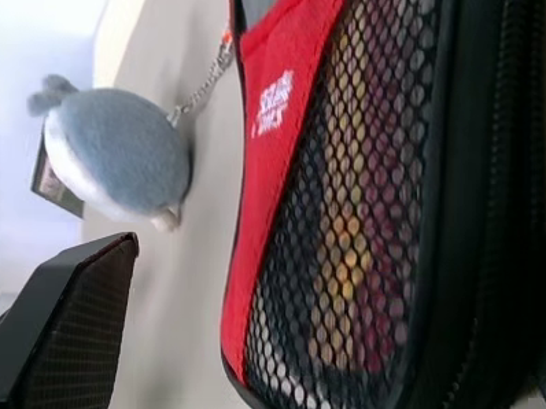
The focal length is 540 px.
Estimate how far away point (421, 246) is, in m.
0.083
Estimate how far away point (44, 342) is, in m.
0.065
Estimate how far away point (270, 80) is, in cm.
16.4
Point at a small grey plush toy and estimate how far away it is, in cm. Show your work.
Location: (117, 151)
Opposite edges: (44, 138), (190, 171)
Size in pixels = √((190 - 44)² + (171 - 138)²) = 150 px
Physical size ≈ 7.6 cm
Depth = focal length · physical size / size in pixels = 540 · 7.6 / 150 = 27.4 cm
